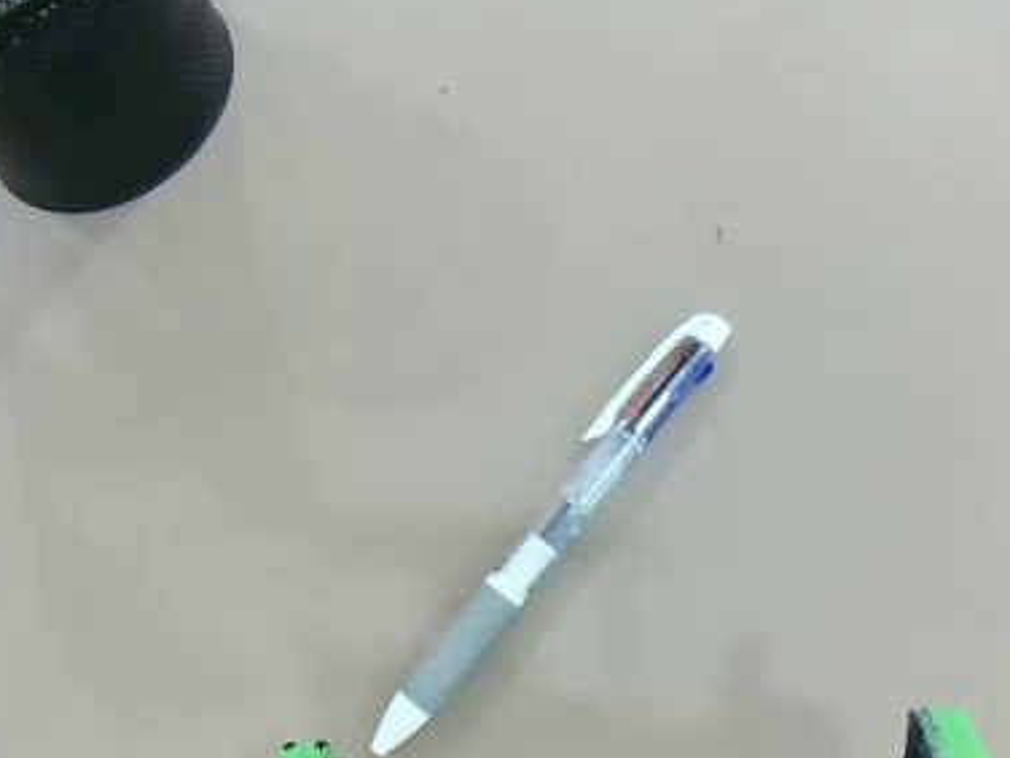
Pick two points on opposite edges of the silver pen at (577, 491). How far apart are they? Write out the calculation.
Real size ≈ 14.5 cm
Opposite edges: (371, 751), (717, 315)
Apparent size = √((717 − 371)² + (751 − 315)²) = 557 px
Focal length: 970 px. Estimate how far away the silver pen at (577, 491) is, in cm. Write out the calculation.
Depth = focal length × real size / apparent size = 970 × 14.5 / 557 = 25.3 cm
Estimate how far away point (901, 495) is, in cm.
26.2
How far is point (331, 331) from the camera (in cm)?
24.3
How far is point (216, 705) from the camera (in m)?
0.231
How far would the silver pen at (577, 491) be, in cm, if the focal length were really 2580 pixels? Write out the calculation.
Depth = focal length × real size / apparent size = 2580 × 14.5 / 557 = 67.2 cm
